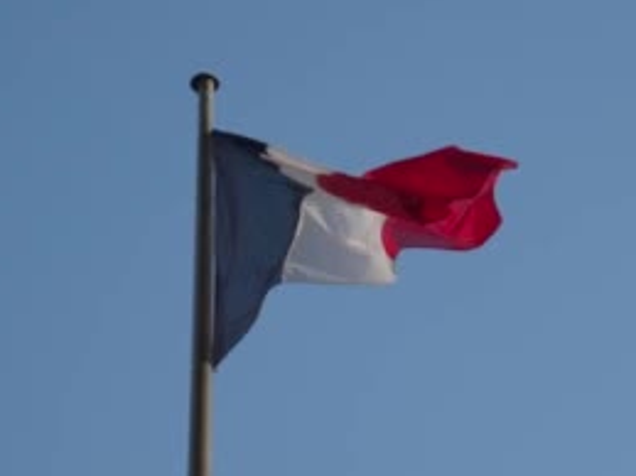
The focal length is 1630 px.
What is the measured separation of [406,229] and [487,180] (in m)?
0.96

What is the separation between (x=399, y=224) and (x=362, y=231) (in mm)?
412

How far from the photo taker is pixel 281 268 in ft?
50.1

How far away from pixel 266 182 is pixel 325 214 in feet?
2.35

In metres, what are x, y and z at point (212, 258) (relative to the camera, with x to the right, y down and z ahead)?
(-0.88, 0.18, 13.88)

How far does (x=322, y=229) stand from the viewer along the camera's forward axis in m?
15.6

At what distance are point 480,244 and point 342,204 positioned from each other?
1.69 meters

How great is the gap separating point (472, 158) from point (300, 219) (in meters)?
2.01

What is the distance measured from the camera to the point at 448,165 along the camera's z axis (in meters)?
16.3

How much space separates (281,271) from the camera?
50.0 feet

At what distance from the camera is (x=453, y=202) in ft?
53.4

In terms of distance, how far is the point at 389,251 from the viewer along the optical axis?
16.2 metres

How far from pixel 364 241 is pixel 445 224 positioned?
2.95ft

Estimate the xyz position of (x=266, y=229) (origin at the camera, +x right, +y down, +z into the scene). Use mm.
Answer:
(-477, -80, 15277)

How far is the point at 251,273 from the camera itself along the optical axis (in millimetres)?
14924

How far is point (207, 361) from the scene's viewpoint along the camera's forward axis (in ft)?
42.9

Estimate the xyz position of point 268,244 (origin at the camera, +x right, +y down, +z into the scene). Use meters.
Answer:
(-0.45, 0.06, 15.24)

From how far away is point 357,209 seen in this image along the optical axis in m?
15.9
